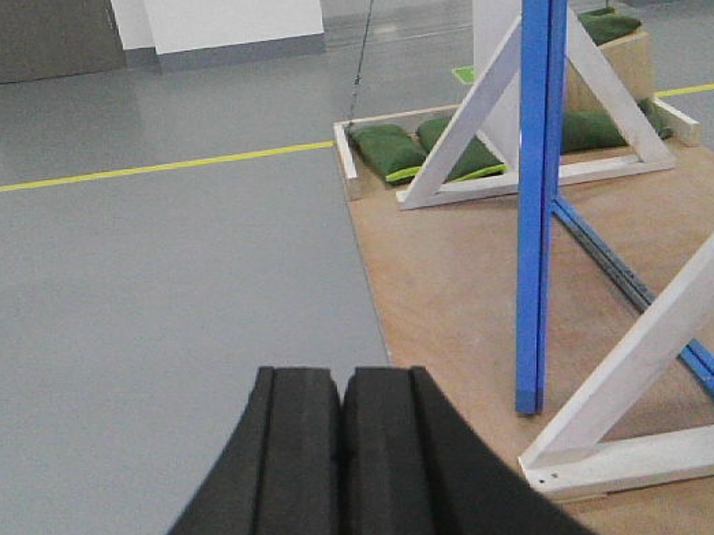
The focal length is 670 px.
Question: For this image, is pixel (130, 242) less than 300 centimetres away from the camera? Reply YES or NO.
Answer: YES

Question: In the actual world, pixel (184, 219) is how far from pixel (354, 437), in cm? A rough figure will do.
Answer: about 221 centimetres

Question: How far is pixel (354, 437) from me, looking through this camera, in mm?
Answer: about 99 millimetres

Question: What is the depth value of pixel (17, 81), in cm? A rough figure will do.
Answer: about 401 centimetres

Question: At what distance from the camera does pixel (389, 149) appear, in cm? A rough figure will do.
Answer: about 228 centimetres

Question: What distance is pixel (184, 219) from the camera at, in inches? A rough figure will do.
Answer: about 88 inches

